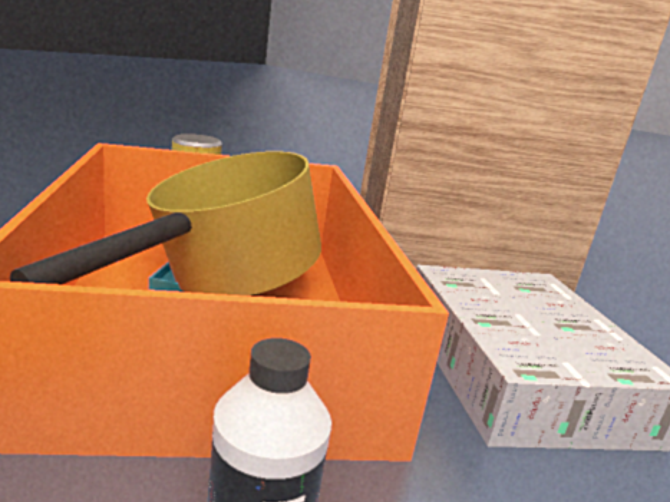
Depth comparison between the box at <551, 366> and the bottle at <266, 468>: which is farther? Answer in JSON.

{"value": "box"}

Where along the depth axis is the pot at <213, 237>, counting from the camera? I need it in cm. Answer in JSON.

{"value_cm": 49.8}

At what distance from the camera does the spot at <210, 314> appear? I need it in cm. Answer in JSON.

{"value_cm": 32.5}

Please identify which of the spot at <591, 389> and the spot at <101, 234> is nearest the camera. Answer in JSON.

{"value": "spot at <591, 389>"}

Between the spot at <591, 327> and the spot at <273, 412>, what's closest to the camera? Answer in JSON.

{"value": "spot at <273, 412>"}

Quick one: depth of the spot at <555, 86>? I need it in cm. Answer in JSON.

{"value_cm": 61.3}

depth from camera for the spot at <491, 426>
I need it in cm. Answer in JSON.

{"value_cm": 42.1}

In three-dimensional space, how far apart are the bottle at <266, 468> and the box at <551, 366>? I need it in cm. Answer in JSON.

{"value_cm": 26.7}

